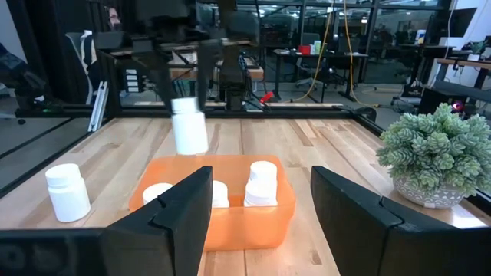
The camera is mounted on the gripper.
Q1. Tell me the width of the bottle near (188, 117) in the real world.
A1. Approximately 4 cm

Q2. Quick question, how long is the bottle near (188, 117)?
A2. Approximately 7 cm

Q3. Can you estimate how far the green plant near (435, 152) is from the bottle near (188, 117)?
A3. Approximately 32 cm

